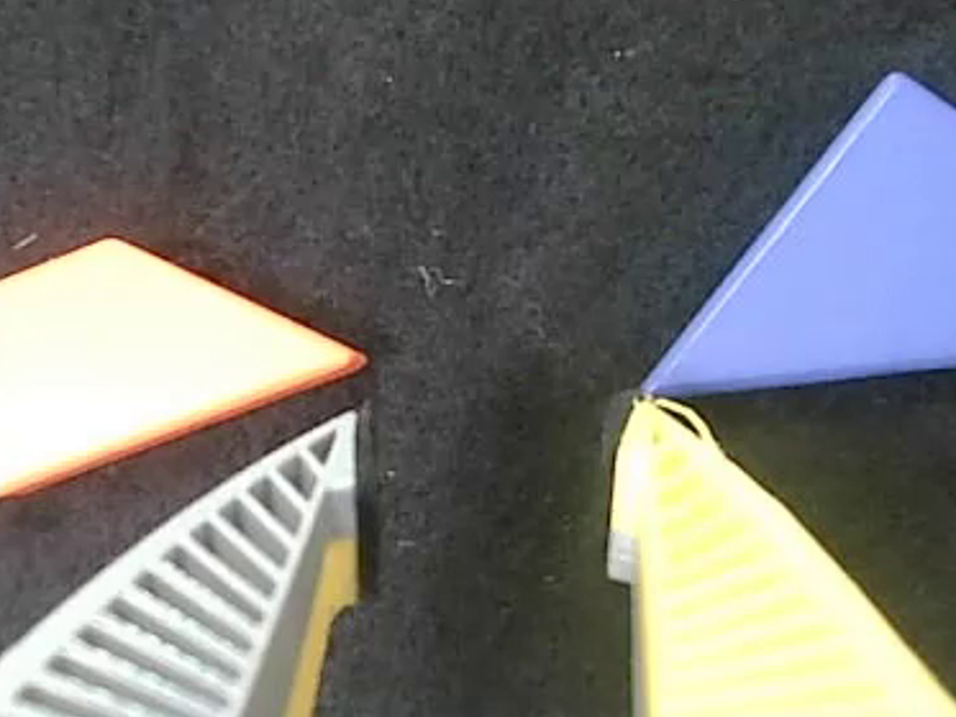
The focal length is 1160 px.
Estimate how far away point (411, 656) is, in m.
0.149
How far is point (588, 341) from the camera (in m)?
0.148
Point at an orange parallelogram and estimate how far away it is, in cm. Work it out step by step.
Pixel: (65, 367)
Endpoints: (32, 268), (103, 463)
Apparent size = sqrt((103 - 32)^2 + (463 - 268)^2) = 208 px
True size: about 2.9 cm
Distance from the camera = focal length * true size / apparent size = 1160 * 2.9 / 208 = 16.2 cm
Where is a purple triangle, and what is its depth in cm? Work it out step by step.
Pixel: (931, 262)
Endpoints: (921, 85), (951, 368)
Apparent size = sqrt((951 - 921)^2 + (368 - 85)^2) = 285 px
True size: about 3.2 cm
Distance from the camera = focal length * true size / apparent size = 1160 * 3.2 / 285 = 13.0 cm
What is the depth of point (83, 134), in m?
0.162
